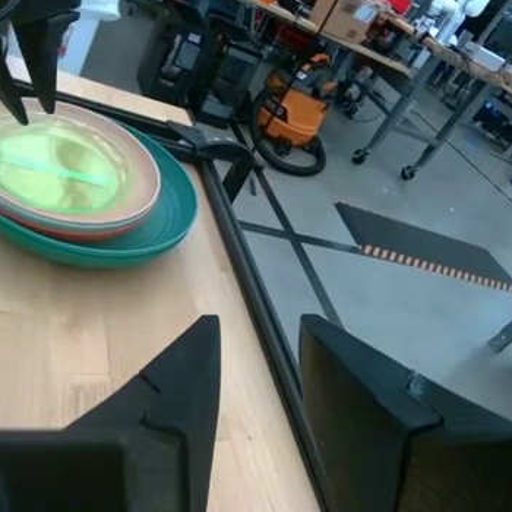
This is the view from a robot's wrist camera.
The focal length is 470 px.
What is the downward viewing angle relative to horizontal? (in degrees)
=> Approx. 33°.
